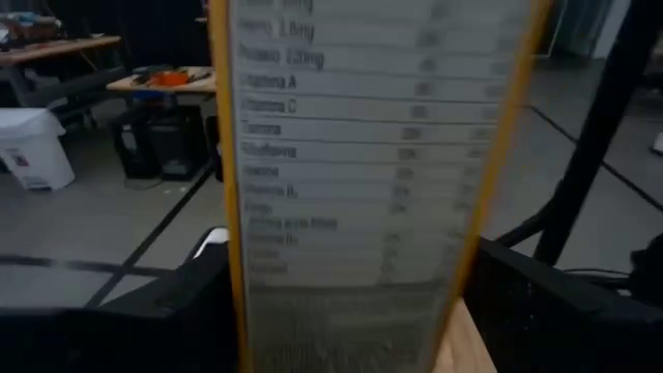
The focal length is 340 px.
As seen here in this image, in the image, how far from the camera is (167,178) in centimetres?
277.3

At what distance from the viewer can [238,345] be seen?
0.278 ft

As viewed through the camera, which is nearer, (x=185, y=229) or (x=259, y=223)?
(x=259, y=223)

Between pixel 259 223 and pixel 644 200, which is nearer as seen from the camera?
pixel 259 223

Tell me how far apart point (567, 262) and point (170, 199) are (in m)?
2.72

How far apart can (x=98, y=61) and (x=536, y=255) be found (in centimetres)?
391.0

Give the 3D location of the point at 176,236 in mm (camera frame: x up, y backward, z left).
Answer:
(-305, -2152, 1011)

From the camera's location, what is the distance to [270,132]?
6.2cm

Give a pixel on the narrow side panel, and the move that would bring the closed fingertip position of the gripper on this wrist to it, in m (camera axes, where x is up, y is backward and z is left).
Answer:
(352, 187), offset (0.020, 0.041, 0.006)

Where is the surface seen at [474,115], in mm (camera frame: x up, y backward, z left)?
(14, -65, -27)

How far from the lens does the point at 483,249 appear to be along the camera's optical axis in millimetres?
91

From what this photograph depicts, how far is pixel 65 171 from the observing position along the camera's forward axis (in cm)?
263.4

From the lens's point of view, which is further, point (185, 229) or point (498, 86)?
point (185, 229)

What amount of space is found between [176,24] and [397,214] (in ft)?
13.35

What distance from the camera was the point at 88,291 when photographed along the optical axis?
5.785 feet

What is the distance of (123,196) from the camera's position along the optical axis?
8.354 feet

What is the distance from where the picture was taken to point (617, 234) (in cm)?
225.4

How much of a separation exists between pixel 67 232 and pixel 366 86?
2747mm
